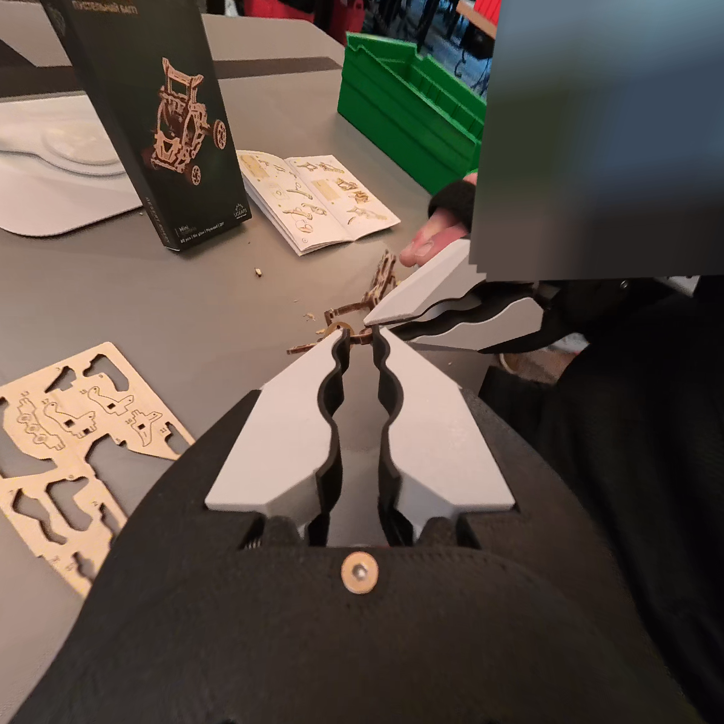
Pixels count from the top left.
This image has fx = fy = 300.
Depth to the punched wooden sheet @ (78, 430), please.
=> 194 millimeters
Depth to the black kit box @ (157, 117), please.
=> 229 millimeters
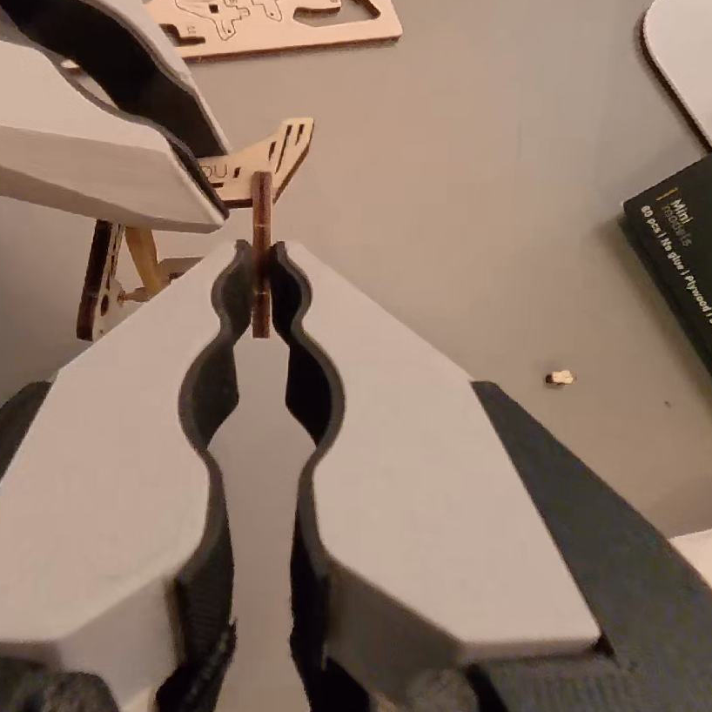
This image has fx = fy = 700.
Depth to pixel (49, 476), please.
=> 77 millimeters
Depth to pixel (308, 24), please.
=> 256 millimeters
